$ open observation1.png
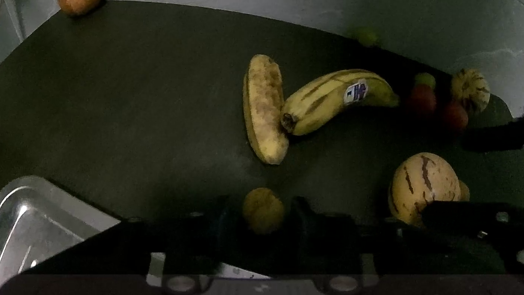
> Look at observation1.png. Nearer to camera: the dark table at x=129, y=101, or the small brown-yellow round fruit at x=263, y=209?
the small brown-yellow round fruit
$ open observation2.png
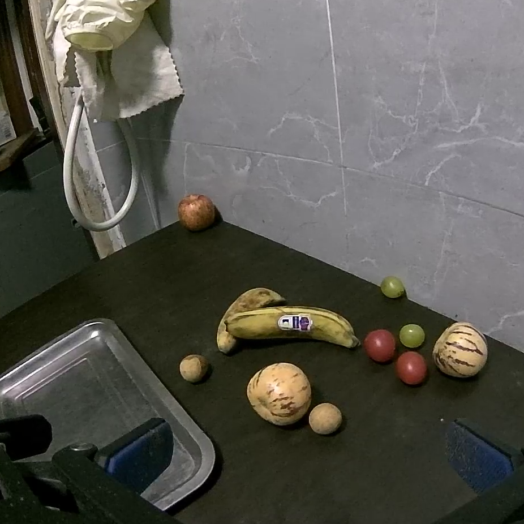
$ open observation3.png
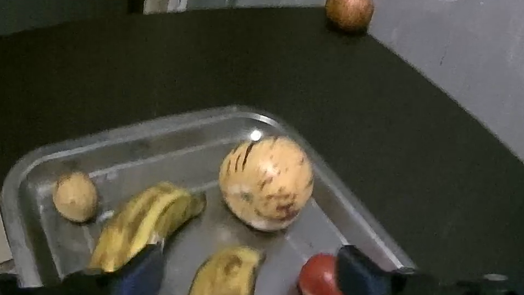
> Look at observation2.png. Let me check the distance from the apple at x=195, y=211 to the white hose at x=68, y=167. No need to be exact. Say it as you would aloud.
twenty-eight centimetres
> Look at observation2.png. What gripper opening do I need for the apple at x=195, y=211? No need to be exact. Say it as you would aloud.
seven centimetres
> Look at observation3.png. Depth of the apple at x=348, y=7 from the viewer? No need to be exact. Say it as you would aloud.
forty-eight centimetres
